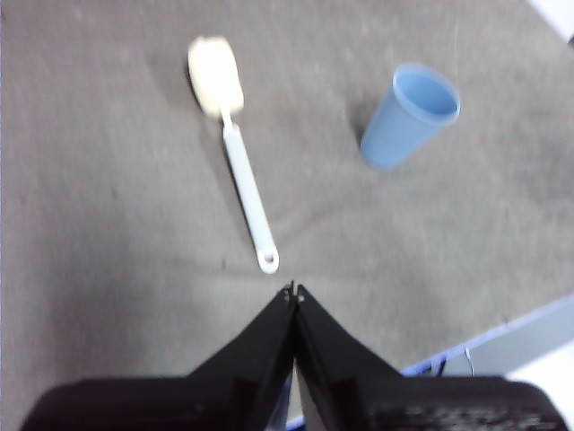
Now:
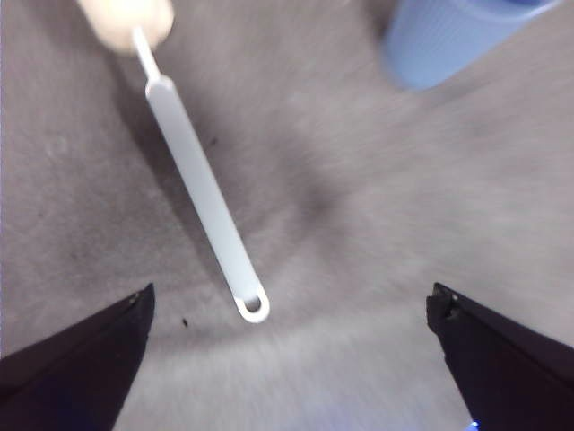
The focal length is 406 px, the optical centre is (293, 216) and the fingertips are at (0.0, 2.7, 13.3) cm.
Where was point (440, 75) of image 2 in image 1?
[395, 159]
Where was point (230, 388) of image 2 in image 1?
[248, 305]
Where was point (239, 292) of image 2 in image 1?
[261, 248]
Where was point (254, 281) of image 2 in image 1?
[271, 245]
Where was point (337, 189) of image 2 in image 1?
[326, 208]
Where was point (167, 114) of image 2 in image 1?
[234, 147]
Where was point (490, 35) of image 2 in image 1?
[422, 132]
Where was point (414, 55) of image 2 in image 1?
[380, 144]
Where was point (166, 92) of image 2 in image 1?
[236, 137]
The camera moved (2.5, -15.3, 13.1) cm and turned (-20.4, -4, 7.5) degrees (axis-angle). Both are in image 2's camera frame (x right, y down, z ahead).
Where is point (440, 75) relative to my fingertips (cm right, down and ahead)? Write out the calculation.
In image 1: (395, 159)
Lens distortion: small
Corrected for the turn = (395, 159) rotated by (20.4, 4, -7.5) degrees = (422, -24)
Disparity in y = -24 − 75 = -99 px
Pixels from centre = -24 − 216 = -240 px
Depth = (focal length × move down − pixels from centre × move ahead) ÷ disparity = (406 × (-15.3) − (-240) × 13.1) ÷ (-99) = (-6211.8 − (-3144)) ÷ (-99) = -3067.8 ÷ (-99) = 31.0 cm
Right of the camera ≈ 11.1 cm
Down from the camera ≈ -10.6 cm
Offset = (right, down, depth) − fingertips = (11.1, -10.6, 31.0) − (0.0, 2.7, 13.3) = (11.1, -13.3, 17.7) cm
Between the fingers? no
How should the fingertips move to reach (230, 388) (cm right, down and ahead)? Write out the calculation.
In image 1: (248, 305)
Lens distortion: small
Corrected for the turn = (248, 305) rotated by (20.4, 4, -7.5) degrees = (280, 162)
Disparity in y = 162 − 388 = -226 px
Pixels from centre = 162 − 216 = -54 px
Depth = (focal length × move down − pixels from centre × move ahead) ÷ disparity = (406 × (-15.3) − (-54) × 13.1) ÷ (-226) = (-6211.8 − (-707.4)) ÷ (-226) = -5504.4 ÷ (-226) = 24.4 cm
Right of the camera = (x − centre x) × depth ÷ focal length = (230 − 293) × 24.4 ÷ 406 = -3.8 cm
Down from the camera = (y − centre y) × depth ÷ focal length = (388 − 216) × 24.4 ÷ 406 = 10.3 cm
Offset = (right, down, depth) − fingertips = (-3.8, 10.3, 24.4) − (0.0, 2.7, 13.3) = (-3.8, 7.6, 11.1) cm
Between the fingers? no
